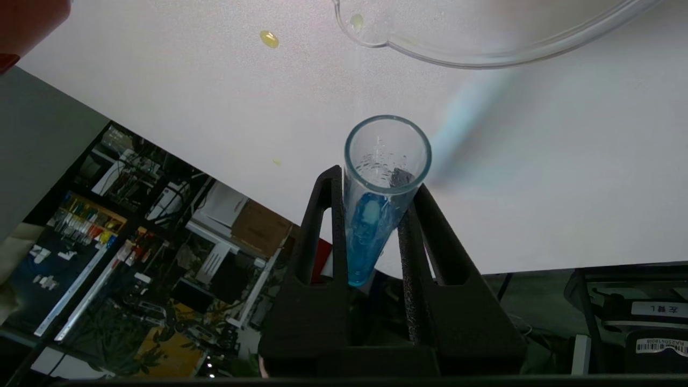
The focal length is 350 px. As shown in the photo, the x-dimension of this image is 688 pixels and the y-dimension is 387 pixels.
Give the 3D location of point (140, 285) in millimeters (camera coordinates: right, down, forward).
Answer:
(-1333, 628, 2293)

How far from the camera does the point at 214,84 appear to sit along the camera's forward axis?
250 millimetres

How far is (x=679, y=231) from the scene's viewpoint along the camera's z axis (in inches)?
6.97

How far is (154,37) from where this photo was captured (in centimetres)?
23.1

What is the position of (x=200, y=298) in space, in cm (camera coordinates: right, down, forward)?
(-102.2, 78.7, 252.3)

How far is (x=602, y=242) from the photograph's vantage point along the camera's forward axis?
211 millimetres

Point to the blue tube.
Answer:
(376,215)

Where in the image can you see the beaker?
(484, 54)

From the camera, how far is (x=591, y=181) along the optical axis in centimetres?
17.3

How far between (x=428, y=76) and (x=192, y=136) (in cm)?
27.2

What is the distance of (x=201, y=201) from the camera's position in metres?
2.542

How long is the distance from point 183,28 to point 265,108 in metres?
0.070

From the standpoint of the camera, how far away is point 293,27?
0.564ft

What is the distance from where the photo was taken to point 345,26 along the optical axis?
106 mm

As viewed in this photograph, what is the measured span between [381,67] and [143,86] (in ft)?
0.781

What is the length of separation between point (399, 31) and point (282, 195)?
30.0 cm

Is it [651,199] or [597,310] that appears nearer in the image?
[651,199]

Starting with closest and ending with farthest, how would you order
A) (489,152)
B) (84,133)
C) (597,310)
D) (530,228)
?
(489,152)
(530,228)
(597,310)
(84,133)

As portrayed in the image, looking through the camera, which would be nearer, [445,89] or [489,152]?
[445,89]
